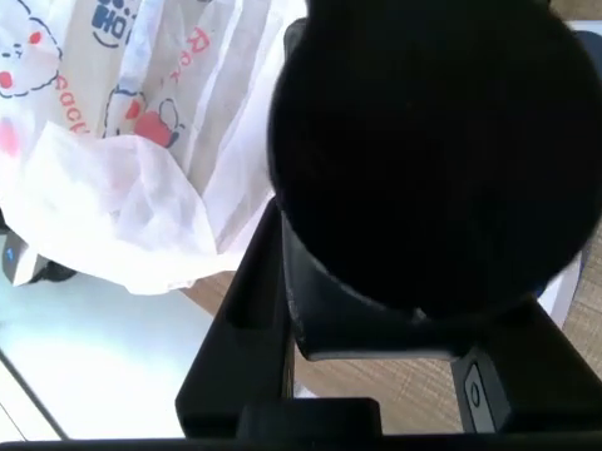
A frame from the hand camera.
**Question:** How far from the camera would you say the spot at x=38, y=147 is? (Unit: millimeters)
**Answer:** approximately 307 mm

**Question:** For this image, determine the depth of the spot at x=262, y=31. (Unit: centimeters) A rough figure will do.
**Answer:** approximately 28 cm

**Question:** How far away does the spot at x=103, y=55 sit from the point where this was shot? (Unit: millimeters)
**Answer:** approximately 336 mm

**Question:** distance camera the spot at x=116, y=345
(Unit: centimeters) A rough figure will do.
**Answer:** approximately 166 cm

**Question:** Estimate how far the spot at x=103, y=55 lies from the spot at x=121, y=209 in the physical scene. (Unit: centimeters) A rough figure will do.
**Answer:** approximately 12 cm

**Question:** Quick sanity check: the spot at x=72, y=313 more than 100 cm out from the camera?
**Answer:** yep

